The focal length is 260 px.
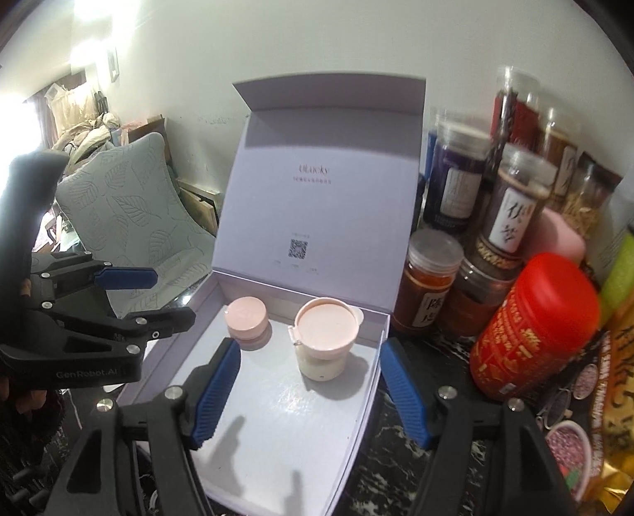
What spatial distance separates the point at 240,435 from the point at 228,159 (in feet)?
2.33

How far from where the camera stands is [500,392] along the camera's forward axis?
19.3 cm

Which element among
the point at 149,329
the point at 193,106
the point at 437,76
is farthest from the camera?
the point at 193,106

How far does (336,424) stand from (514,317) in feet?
0.65

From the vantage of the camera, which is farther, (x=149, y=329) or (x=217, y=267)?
(x=217, y=267)

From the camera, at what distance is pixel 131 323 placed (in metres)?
0.11

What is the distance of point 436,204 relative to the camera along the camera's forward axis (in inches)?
9.91

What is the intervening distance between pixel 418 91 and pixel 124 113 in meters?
1.98

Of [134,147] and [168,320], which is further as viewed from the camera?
[134,147]

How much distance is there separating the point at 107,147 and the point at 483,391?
2450 mm

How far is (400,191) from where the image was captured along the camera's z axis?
246mm

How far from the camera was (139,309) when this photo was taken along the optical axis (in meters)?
0.66

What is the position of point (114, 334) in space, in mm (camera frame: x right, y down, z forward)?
(-109, 39, 100)

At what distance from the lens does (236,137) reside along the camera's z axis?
2.009 feet

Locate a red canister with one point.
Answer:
[536, 327]

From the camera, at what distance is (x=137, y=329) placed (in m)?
0.11

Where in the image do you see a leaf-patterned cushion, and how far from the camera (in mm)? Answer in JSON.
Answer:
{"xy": [146, 211], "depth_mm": 727}

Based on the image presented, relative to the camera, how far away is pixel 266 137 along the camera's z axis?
294 mm

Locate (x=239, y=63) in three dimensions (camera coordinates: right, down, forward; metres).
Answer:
(-0.179, -0.466, 0.456)
